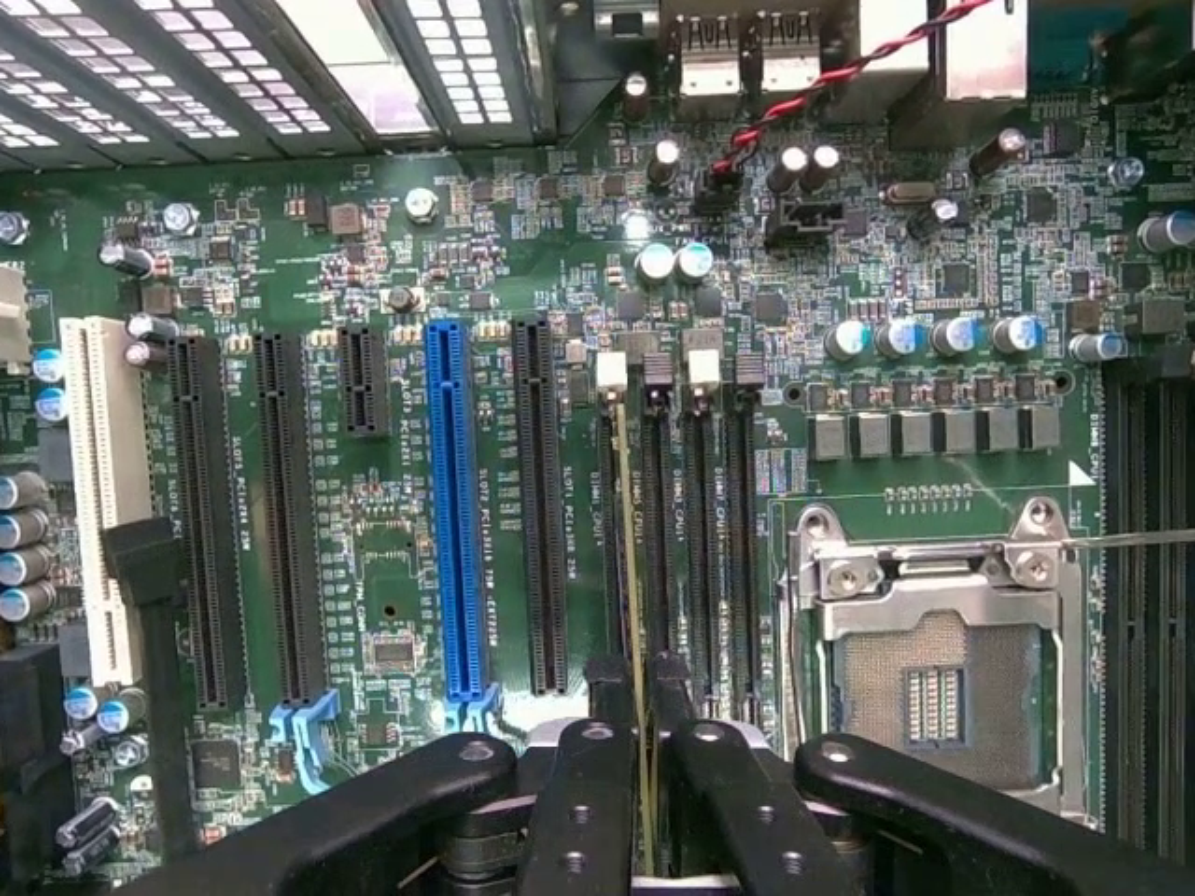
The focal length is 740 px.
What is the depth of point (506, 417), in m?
0.18
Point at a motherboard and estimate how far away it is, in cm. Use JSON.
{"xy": [478, 424], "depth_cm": 18.1}
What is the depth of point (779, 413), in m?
0.18
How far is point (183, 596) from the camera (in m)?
0.18
